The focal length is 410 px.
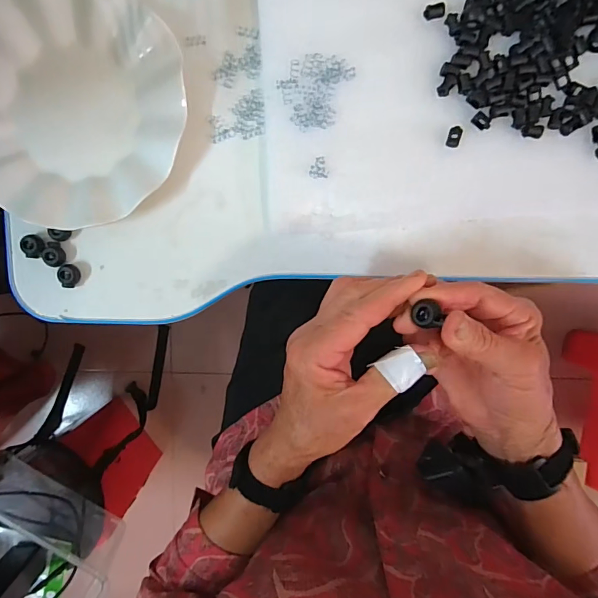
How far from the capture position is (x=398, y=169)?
1.129 ft

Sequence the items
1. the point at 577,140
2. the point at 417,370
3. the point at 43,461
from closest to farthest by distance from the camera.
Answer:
1. the point at 417,370
2. the point at 577,140
3. the point at 43,461

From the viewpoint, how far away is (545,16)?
34.0 cm

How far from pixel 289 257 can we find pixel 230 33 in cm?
18.3

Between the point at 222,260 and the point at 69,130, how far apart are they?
0.162 m

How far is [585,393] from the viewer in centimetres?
97.9

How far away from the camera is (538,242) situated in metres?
0.368

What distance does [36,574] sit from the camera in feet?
2.118

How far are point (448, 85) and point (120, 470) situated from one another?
87.5 centimetres

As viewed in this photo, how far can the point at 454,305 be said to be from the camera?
266mm

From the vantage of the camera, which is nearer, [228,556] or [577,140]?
[228,556]

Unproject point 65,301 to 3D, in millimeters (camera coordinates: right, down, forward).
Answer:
(-203, 2, 344)

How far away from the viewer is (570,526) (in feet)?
1.027

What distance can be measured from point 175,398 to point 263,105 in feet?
2.778

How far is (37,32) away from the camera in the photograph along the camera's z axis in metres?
0.318

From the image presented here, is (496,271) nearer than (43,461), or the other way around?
(496,271)

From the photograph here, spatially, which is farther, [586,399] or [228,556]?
[586,399]

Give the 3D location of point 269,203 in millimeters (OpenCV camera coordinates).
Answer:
(-26, -78, 345)

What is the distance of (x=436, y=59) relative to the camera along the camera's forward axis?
339 millimetres

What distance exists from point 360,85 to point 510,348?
225 mm

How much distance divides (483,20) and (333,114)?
0.128 meters

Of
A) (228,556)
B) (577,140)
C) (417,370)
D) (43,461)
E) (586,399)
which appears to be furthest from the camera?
(586,399)

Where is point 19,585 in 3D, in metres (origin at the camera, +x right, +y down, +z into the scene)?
(-0.440, 0.450, 0.590)
